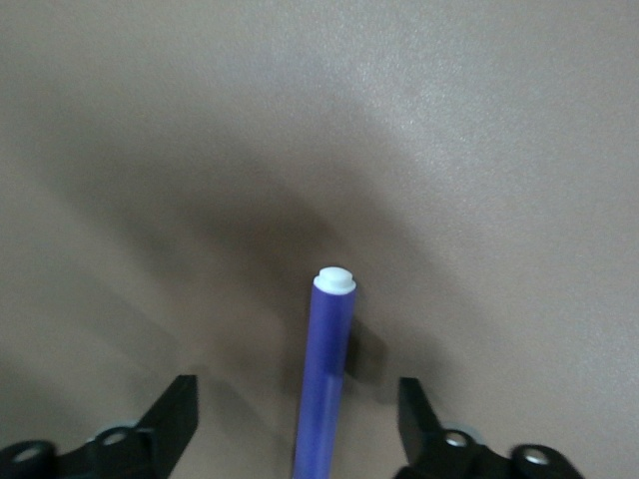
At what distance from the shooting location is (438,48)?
0.394 ft

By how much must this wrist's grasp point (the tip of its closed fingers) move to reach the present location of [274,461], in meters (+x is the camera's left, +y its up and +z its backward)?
(0.011, -0.031, -0.001)

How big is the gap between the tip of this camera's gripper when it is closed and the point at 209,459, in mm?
49

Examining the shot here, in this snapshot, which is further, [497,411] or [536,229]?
[497,411]

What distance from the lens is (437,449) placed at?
0.339 ft

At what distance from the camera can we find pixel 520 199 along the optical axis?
0.435ft

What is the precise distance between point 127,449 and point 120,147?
0.306 feet

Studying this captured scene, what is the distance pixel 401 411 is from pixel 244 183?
10.1 centimetres

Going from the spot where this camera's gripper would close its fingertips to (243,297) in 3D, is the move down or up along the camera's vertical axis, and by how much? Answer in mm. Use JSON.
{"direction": "up", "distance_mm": 42}

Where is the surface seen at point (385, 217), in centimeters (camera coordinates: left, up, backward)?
(-2.2, 0.9, -13.5)

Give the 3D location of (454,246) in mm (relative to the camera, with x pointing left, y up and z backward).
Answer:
(-47, -1, -137)

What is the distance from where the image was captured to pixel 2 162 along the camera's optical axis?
0.132 metres

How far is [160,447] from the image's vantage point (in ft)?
0.389

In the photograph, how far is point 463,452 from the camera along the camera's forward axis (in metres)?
0.102

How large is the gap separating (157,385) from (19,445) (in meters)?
0.056

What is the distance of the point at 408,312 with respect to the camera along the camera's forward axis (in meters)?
0.145

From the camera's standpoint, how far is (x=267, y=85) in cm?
12.4

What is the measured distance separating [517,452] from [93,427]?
6.36 inches

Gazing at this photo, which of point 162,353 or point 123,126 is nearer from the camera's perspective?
point 123,126

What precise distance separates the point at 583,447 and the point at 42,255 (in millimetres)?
228

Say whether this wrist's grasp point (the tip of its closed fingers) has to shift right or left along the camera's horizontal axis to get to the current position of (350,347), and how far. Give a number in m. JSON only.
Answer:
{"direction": "right", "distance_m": 0.021}

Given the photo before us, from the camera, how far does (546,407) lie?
0.156 meters

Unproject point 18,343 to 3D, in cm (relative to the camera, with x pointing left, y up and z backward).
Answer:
(12.0, -3.9, -15.1)

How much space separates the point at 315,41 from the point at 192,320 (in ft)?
0.352

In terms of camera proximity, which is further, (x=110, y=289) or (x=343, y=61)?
(x=110, y=289)
